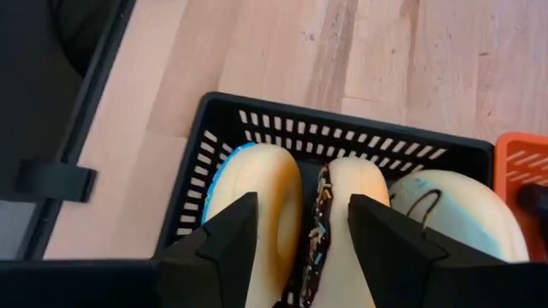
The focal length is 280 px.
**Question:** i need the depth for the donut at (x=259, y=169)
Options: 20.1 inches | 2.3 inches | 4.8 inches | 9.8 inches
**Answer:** 4.8 inches

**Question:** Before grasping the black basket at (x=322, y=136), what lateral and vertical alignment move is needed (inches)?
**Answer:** right 0.6 inches; up 0.4 inches

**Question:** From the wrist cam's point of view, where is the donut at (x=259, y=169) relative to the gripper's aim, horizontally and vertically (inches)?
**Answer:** left 0.7 inches; up 0.3 inches

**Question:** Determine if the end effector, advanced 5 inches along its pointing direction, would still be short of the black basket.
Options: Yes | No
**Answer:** No

